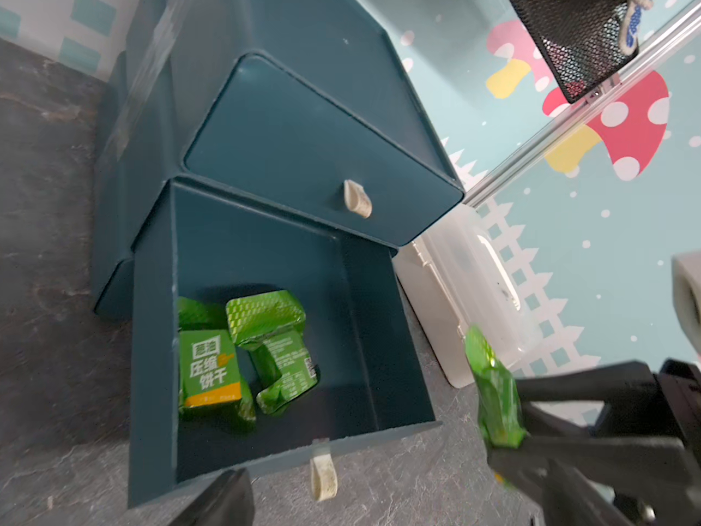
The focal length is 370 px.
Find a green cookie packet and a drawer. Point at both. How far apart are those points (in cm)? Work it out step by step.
Green cookie packet: pixel (265, 317), depth ≈ 25.0 cm
Drawer: pixel (221, 249), depth ≈ 26.8 cm
Offset in the image plane ≈ 5.9 cm
Depth offset = 26.8 - 25.0 = 1.8 cm
Total distance = sqrt(offset in the image plane^2 + depth offset^2) = sqrt(5.9^2 + 1.8^2) = 6.2 cm
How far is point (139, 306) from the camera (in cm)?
19.9
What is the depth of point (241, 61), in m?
0.150
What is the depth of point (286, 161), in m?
0.201
